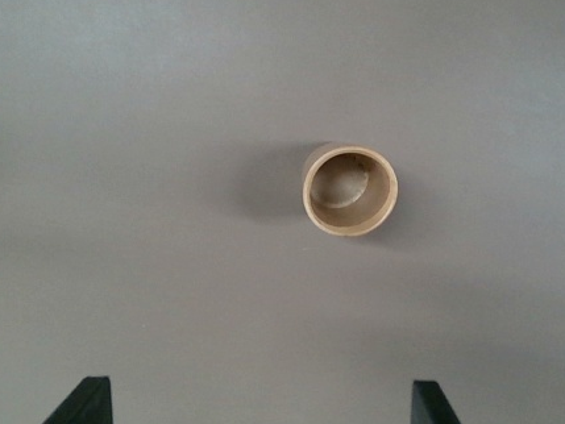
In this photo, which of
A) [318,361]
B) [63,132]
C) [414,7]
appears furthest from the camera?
[318,361]

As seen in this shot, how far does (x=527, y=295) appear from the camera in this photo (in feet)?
1.918

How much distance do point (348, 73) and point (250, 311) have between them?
29.2 centimetres

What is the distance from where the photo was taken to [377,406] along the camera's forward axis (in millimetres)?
614

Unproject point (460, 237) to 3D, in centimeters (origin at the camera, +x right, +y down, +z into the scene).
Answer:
(20.3, 2.9, 57.6)

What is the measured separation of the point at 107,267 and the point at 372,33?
1.302 feet

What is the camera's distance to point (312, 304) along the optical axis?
595 mm

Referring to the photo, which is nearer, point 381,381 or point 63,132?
point 63,132

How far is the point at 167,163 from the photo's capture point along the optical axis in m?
0.573

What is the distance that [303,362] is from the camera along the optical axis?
608 millimetres

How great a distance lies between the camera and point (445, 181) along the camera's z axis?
1.855ft

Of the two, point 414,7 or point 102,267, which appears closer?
point 414,7

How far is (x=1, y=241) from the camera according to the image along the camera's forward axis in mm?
594

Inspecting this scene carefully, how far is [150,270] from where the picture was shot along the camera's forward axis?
0.595 m

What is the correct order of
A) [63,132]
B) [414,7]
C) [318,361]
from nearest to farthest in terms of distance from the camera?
[414,7] → [63,132] → [318,361]

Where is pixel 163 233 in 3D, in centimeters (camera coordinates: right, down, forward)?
(-13.5, 2.4, 58.7)

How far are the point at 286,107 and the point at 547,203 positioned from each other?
31.4 cm

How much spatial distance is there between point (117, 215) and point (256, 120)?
19.0 centimetres

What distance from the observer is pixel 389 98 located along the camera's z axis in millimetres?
552

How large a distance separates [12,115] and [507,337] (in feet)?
2.037

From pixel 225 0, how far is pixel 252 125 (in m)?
0.135

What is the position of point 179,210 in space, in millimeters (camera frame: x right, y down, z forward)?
(-116, -3, 581)
